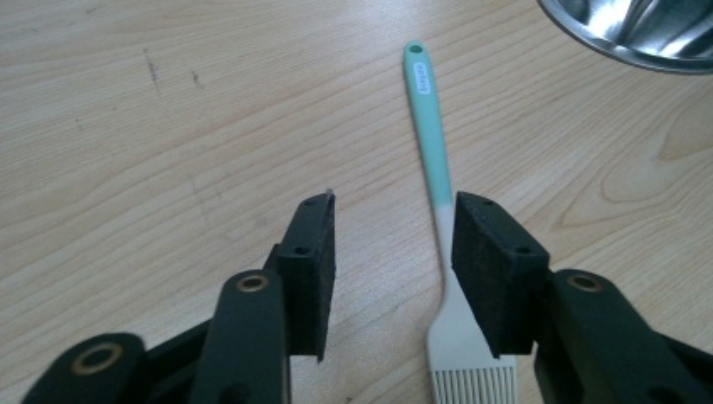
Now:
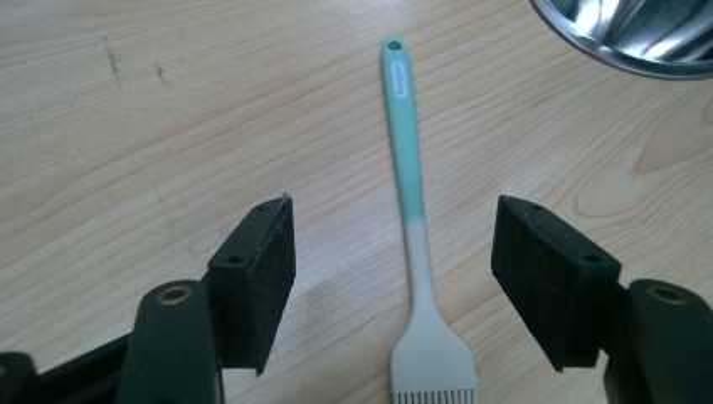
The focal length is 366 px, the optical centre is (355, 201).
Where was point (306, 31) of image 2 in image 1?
[331, 39]
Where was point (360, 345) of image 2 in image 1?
[395, 327]
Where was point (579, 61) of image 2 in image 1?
[594, 60]
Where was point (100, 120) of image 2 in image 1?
[140, 121]
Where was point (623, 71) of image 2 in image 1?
[638, 68]
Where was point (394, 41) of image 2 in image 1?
[415, 45]
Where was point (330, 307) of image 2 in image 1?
[363, 289]
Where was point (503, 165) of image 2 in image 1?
[527, 155]
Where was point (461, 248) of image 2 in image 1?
hidden
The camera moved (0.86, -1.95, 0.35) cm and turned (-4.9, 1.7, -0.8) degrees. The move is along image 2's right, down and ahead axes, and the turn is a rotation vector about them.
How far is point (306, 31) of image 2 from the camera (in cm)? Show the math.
In image 1: (331, 39)
Lens distortion: small
Without the rotation = (331, 39) rotated by (4.9, -1.7, 0.8) degrees = (321, -1)
Parallax in y = -1 - 31 = -32 px
Pixels from centre = -1 - 201 = -202 px
Depth = (focal length * move down - pixels from centre * move ahead) / parallax = (366 * (-1.95) - (-202) * 0.35) / (-32) = (-713.7 - (-70.7)) / (-32) = -643 / (-32) = 20.1 cm
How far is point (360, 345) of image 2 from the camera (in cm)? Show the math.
In image 1: (395, 327)
Lens distortion: small
Without the rotation = (395, 327) rotated by (4.9, -1.7, 0.8) degrees = (382, 293)
Parallax in y = 293 - 345 = -52 px
Pixels from centre = 293 - 201 = 92 px
Depth = (focal length * move down - pixels from centre * move ahead) / parallax = (366 * (-1.95) - 92 * 0.35) / (-52) = (-713.7 - 32.2) / (-52) = -745.9 / (-52) = 14.3 cm
